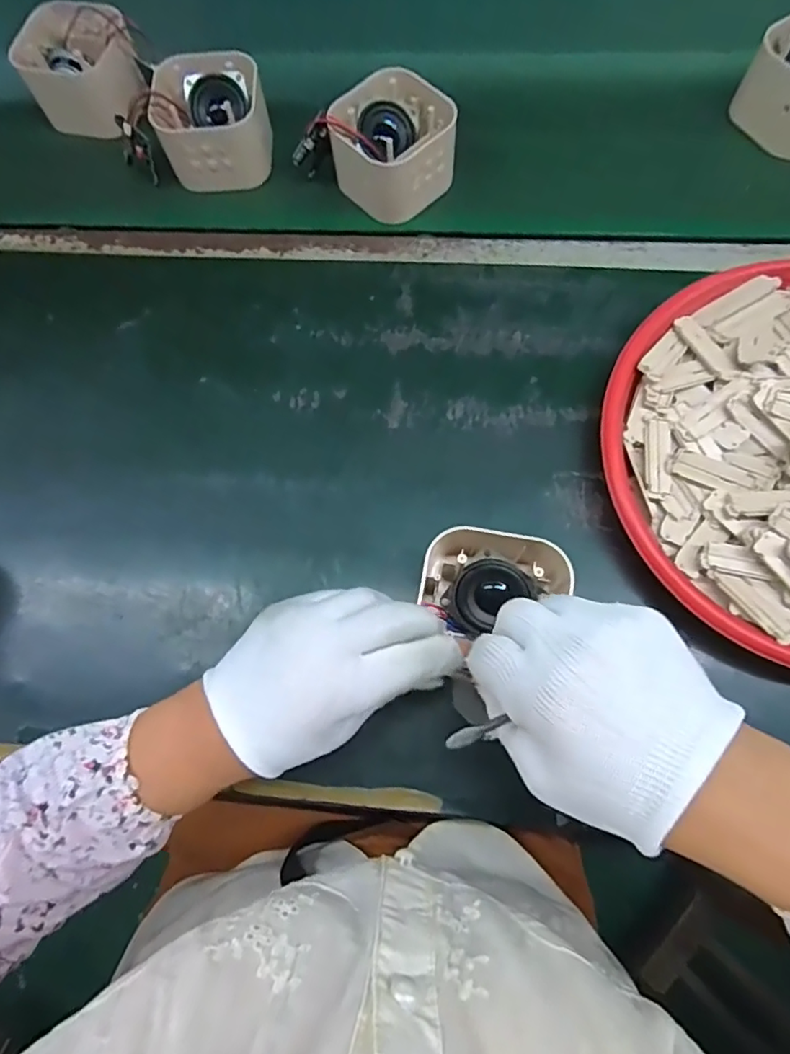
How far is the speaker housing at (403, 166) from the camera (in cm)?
46.6
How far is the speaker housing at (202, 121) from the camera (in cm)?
48.2
